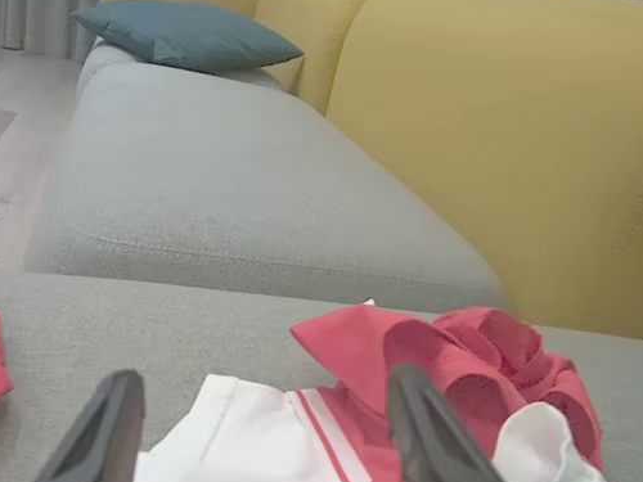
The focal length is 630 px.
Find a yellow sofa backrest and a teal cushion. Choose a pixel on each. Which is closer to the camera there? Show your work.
Yellow sofa backrest: pixel (596, 140), depth ~ 70.8 cm
Teal cushion: pixel (184, 34), depth ~ 159.6 cm
Comparison: 70.8 < 159.6
Answer: yellow sofa backrest
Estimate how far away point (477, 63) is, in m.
0.970
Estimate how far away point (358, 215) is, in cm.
76.9
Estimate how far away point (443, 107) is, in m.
1.051
